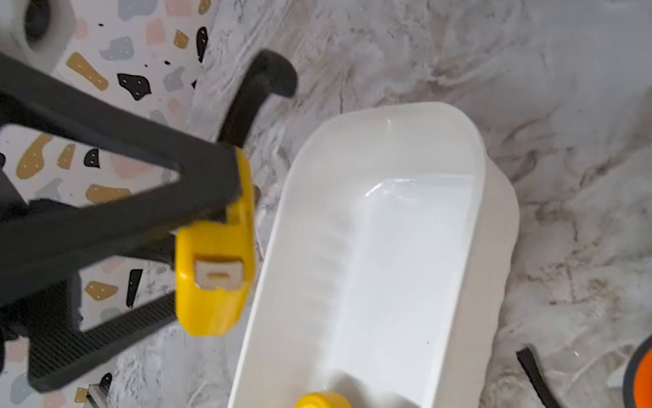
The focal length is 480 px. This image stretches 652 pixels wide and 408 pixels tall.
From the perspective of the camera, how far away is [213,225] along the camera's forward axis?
0.143 meters

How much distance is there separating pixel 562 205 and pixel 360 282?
152mm

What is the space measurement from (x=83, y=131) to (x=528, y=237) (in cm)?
21.9

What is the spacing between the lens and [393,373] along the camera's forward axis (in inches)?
11.77

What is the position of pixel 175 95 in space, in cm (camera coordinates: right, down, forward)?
(-21.3, -14.0, 76.2)

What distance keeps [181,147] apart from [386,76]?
0.284 metres

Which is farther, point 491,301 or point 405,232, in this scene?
point 405,232

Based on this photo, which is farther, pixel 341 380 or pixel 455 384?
pixel 341 380

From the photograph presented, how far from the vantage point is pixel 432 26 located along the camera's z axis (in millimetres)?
373

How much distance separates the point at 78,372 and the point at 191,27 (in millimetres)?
664

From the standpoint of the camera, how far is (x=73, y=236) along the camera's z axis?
0.390 feet

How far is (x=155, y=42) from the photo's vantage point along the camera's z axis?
0.742 metres

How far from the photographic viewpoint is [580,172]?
248mm

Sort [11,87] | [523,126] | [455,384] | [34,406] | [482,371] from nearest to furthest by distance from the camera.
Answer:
1. [11,87]
2. [455,384]
3. [482,371]
4. [523,126]
5. [34,406]

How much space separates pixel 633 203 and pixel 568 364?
8.2cm

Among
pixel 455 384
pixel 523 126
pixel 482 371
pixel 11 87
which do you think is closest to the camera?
pixel 11 87

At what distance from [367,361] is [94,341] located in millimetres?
188

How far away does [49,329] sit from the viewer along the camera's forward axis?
17.7 centimetres

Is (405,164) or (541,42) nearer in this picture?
(541,42)

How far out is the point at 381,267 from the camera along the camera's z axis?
1.100 ft

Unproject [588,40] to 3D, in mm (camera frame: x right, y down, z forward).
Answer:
(151, -86, 271)

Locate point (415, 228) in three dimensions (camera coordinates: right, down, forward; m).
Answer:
(0.063, 0.017, 0.323)

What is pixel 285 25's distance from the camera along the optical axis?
1.819 feet
